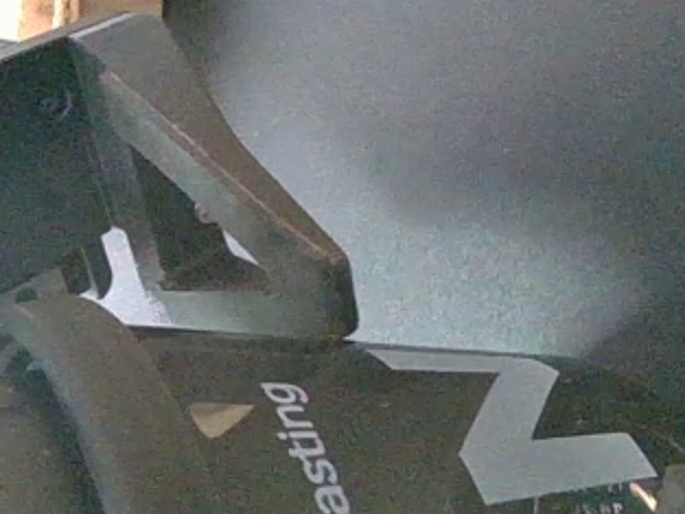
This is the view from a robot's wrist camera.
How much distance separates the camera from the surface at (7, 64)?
Around 15.7 centimetres.
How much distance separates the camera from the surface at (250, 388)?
Around 9.9 centimetres.
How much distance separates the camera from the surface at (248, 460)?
Around 9.0 centimetres.
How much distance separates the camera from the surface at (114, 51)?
Around 15.8 centimetres.
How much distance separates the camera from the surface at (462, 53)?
Around 18.5 centimetres.
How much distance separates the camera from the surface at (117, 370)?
Around 7.9 centimetres.
